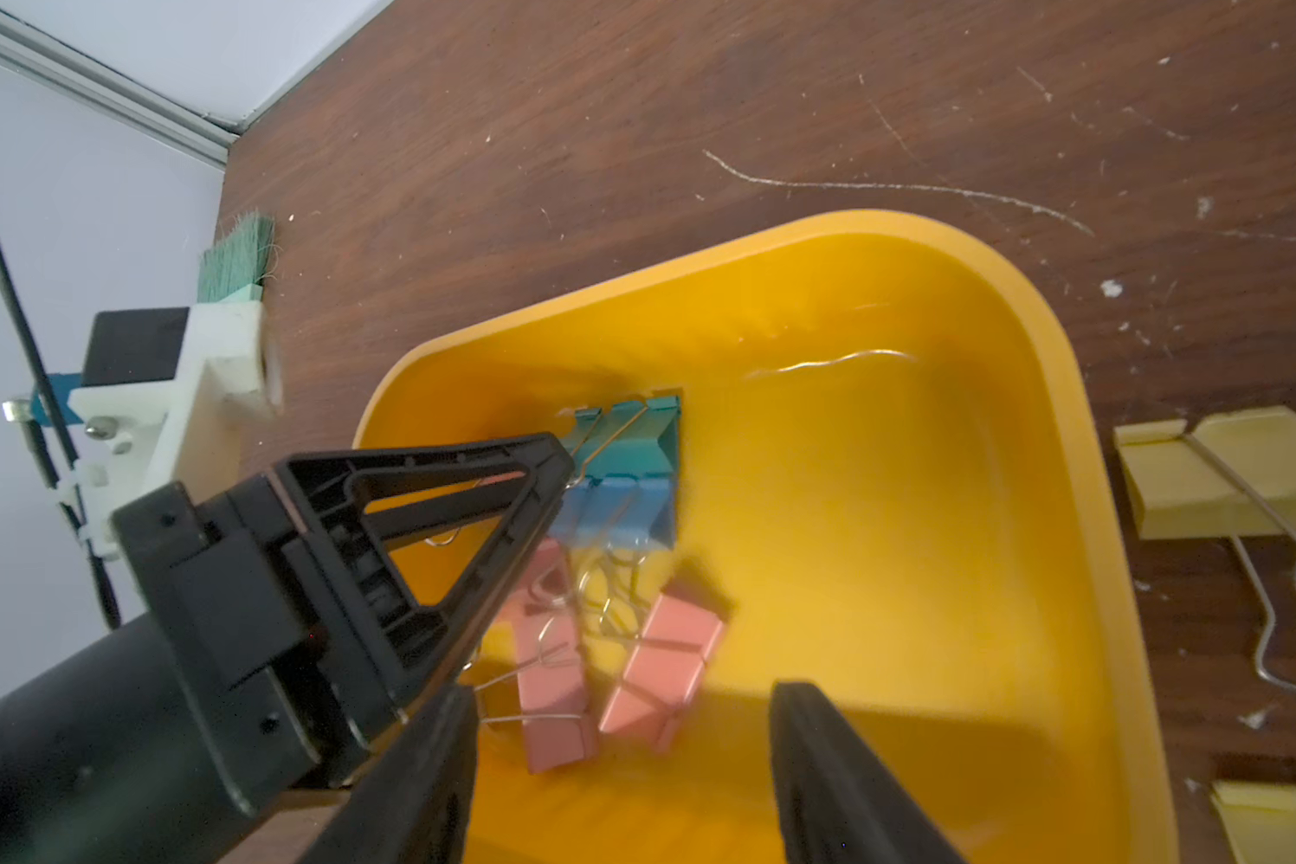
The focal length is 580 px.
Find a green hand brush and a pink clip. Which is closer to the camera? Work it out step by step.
Green hand brush: pixel (234, 262), depth ≈ 54.6 cm
Pink clip: pixel (678, 641), depth ≈ 20.1 cm
Compare the depths: 20.1 < 54.6
Answer: pink clip
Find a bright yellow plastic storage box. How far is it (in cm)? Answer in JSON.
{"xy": [903, 529], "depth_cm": 18.0}
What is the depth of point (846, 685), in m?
0.179
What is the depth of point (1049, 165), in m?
0.183
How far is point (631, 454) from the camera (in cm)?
22.8
